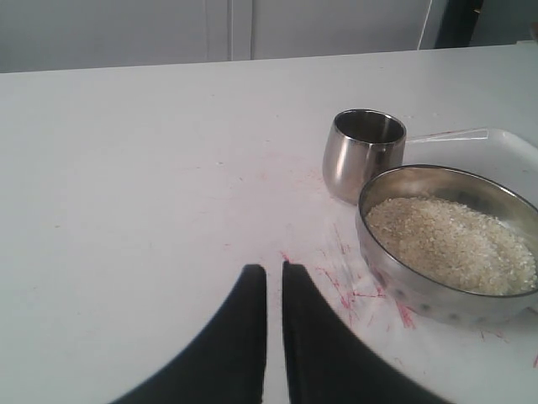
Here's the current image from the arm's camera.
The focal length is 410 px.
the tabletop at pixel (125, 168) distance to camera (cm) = 50
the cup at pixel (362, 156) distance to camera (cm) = 43
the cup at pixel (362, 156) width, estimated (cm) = 8
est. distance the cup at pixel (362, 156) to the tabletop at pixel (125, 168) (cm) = 28
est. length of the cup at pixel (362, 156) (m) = 0.11
